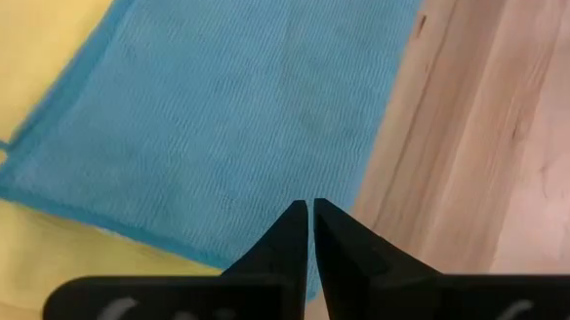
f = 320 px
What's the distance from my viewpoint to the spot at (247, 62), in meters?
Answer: About 0.168 meters.
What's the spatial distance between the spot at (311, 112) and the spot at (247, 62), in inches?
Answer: About 1.7 inches.
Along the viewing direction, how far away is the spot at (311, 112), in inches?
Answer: About 6.8 inches.
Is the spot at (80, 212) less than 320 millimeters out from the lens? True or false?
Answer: True.
